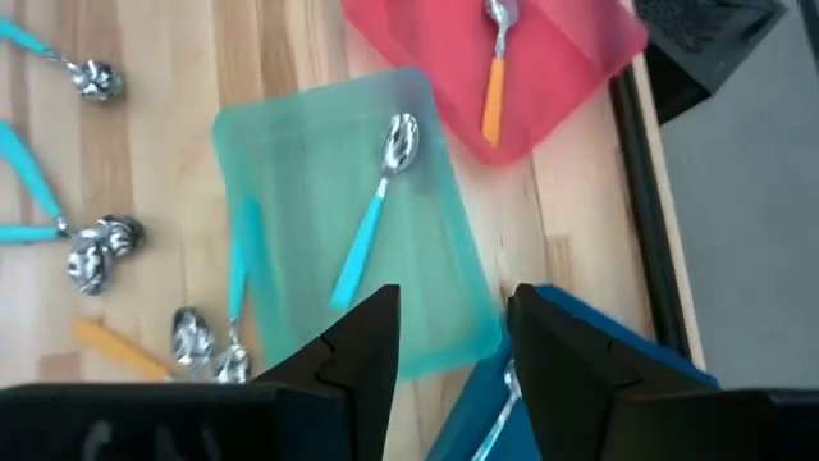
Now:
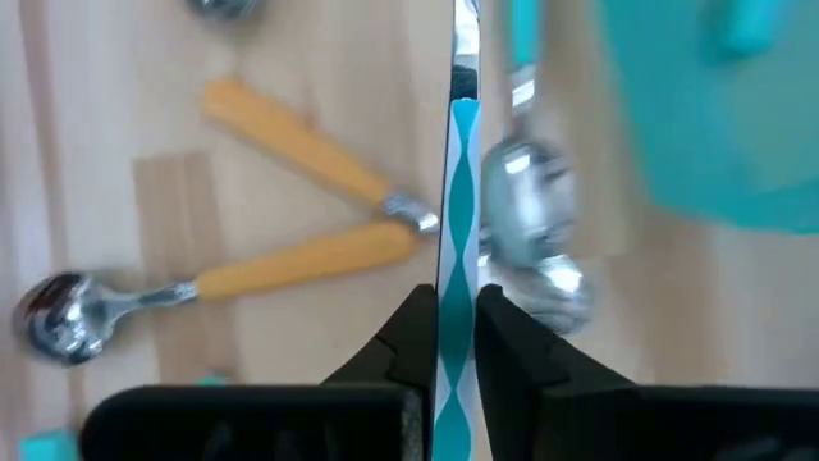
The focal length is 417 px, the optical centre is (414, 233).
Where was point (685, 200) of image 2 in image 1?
hidden
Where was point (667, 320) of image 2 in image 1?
hidden
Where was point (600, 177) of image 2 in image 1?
hidden
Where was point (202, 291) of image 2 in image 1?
hidden
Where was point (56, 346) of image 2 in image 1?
out of view
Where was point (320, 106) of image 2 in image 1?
[145, 329]
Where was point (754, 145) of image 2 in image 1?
hidden
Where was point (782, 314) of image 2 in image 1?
hidden
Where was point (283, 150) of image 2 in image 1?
[123, 353]
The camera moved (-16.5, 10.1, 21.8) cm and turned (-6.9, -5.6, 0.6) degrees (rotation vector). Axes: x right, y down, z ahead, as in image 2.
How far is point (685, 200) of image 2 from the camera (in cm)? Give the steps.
Same point in image 1: hidden, so can't triangulate
Estimated depth ≈ 18.5 cm
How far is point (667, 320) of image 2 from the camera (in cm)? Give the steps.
Same point in image 1: hidden, so can't triangulate
Estimated depth ≈ 18.7 cm
